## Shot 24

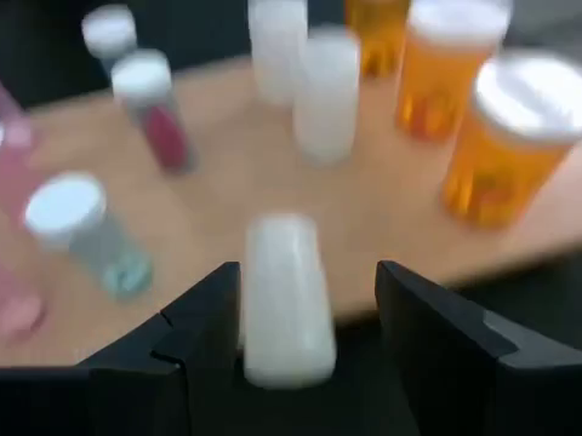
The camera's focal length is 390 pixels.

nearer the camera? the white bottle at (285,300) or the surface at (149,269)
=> The white bottle at (285,300) is in front.
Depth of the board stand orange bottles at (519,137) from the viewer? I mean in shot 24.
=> It's 5.6 inches away.
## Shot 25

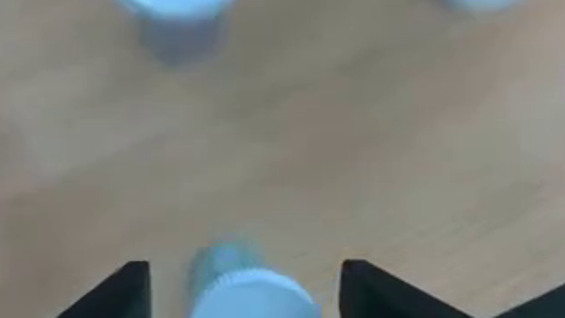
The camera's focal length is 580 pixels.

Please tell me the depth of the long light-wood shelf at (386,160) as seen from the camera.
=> Close to 6.7 inches.
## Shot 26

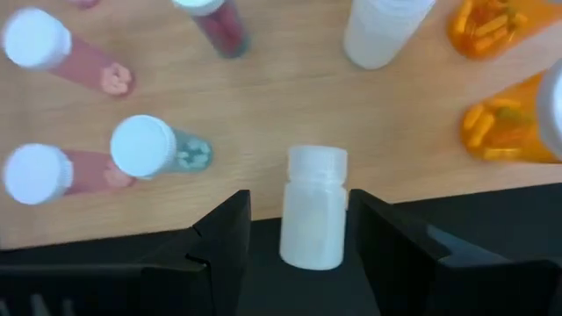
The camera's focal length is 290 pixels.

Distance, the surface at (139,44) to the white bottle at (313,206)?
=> 6.2 inches
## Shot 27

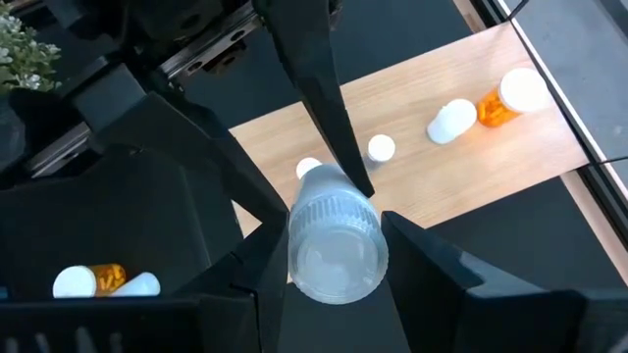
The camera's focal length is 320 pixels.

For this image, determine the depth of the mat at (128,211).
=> That's 16.9 inches.
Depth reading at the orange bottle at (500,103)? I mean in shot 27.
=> Close to 12.9 inches.
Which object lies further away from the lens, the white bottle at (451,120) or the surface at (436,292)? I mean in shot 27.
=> The white bottle at (451,120) is further away.
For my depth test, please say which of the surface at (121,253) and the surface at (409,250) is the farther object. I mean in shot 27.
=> The surface at (121,253).
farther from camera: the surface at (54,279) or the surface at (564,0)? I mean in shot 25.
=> It would be the surface at (564,0).
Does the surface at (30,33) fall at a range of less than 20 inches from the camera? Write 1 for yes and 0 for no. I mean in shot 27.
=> 1
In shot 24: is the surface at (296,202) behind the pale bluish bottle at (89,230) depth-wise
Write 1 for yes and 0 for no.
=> 1
